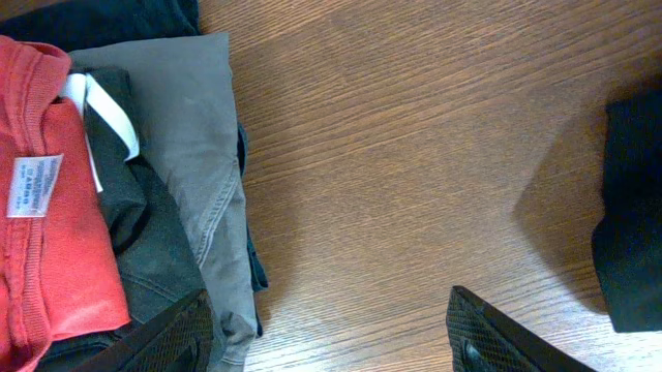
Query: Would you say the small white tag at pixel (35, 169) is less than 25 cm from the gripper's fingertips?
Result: Yes.
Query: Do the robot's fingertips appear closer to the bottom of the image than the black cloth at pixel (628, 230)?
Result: Yes.
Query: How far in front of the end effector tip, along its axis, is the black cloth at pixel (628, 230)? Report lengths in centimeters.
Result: 10.9 cm.
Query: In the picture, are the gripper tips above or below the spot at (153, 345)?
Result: Above.
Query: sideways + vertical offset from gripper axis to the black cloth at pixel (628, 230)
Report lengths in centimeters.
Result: Right: 19.1 cm, down: 4.7 cm.
